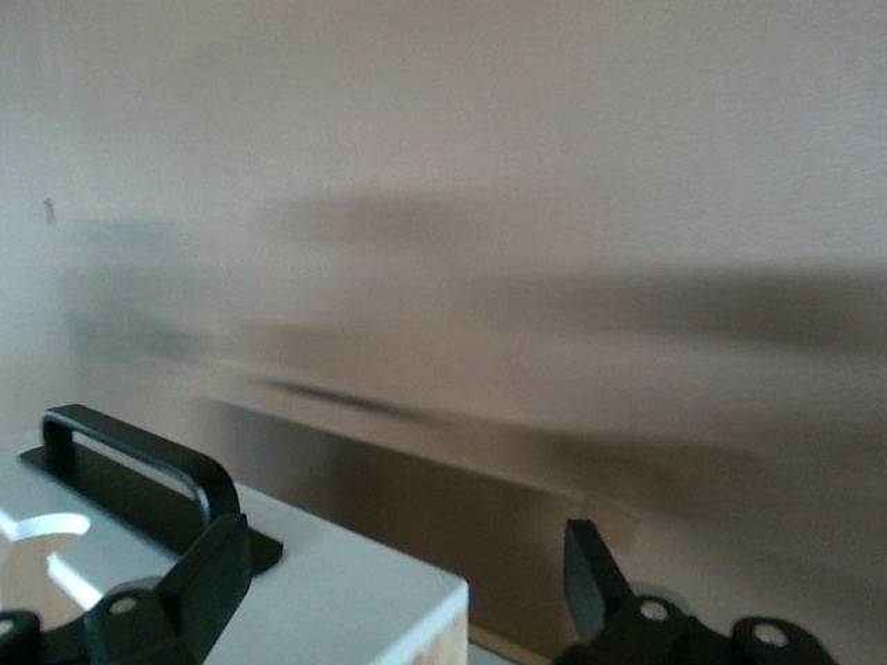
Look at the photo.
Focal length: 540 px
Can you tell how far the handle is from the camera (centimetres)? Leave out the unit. 19.4
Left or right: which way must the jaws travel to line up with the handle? left
